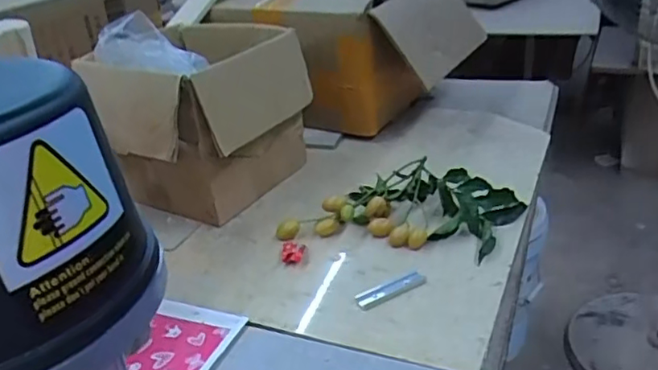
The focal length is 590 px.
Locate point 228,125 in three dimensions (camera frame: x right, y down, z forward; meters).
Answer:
(-0.141, -0.084, 0.836)

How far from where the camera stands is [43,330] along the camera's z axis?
144mm

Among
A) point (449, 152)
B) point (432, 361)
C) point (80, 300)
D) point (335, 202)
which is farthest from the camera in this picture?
point (449, 152)

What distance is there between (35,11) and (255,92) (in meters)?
0.493

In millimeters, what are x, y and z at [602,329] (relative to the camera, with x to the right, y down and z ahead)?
(664, 350, 1439)

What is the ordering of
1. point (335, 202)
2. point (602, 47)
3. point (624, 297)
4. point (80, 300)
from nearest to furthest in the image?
1. point (80, 300)
2. point (335, 202)
3. point (624, 297)
4. point (602, 47)

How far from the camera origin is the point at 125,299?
163 mm

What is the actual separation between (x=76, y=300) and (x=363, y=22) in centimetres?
74.1

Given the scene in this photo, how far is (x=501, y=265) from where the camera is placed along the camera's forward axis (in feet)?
2.124

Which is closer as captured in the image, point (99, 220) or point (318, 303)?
point (99, 220)

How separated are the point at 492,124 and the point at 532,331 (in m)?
0.720

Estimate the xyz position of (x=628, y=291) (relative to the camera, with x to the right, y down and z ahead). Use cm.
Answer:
(80.0, 28.4, 158.4)

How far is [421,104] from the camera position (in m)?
1.111

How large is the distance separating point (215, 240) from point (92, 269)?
58.7cm

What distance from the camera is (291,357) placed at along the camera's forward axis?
552 mm

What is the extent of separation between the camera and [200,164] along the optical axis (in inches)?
28.68

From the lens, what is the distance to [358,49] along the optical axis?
891 millimetres

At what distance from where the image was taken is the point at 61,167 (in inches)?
5.72

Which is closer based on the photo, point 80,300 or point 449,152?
point 80,300

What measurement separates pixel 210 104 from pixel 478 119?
0.428 m

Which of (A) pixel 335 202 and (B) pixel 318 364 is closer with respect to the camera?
(B) pixel 318 364

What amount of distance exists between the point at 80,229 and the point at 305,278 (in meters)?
0.513

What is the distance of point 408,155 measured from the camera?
92.0 centimetres
